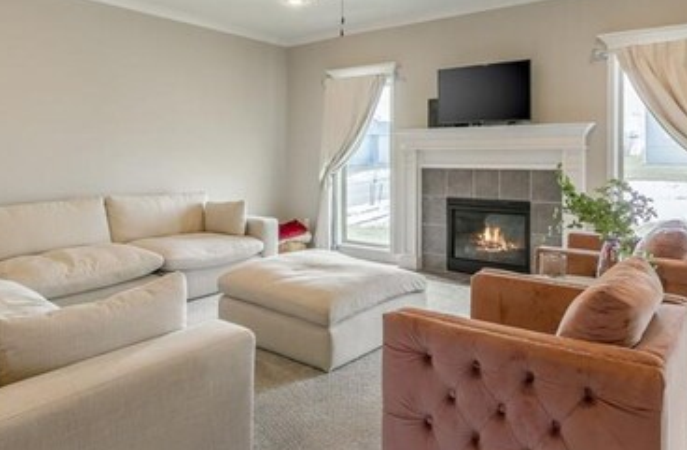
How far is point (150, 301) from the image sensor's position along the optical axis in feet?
6.03

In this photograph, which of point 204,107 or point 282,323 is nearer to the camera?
point 282,323

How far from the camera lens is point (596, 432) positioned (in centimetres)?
134

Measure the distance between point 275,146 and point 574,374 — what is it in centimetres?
538

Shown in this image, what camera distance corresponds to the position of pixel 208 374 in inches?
70.5

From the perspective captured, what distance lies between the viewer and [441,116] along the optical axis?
194 inches

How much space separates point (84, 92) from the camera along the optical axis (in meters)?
4.66

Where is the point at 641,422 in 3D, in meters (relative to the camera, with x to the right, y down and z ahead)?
(0.74, 0.48, 1.27)

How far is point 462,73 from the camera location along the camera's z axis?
4752mm

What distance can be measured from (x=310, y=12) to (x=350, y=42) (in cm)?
78

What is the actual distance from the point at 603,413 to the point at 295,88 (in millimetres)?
5590

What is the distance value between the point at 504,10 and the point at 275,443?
410 centimetres

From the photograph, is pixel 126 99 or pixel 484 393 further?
pixel 126 99

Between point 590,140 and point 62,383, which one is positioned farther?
point 590,140

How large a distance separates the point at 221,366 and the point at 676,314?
1.55 m

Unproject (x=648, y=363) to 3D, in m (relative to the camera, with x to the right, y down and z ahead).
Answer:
(0.77, 0.34, 1.29)

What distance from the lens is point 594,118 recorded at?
13.7ft

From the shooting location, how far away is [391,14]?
5.11 meters

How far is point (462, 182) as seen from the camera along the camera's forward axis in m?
5.04

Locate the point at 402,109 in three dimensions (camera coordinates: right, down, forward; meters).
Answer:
(0.64, -1.25, 5.38)

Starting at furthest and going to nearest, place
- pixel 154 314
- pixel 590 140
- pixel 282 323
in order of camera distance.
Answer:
pixel 590 140 > pixel 282 323 > pixel 154 314

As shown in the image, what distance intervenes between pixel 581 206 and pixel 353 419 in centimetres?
151

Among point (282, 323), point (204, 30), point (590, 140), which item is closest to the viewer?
point (282, 323)
